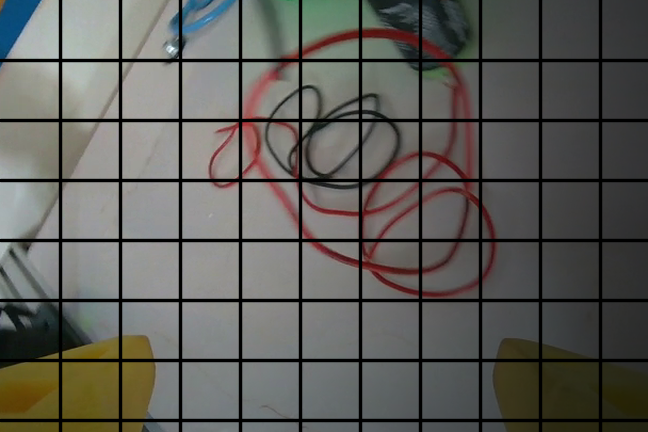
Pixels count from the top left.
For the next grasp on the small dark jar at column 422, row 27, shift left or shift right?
That's right.
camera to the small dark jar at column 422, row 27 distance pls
Maybe 10.0 inches.
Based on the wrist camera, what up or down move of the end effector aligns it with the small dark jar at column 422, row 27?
Offset is 2.2 inches up.
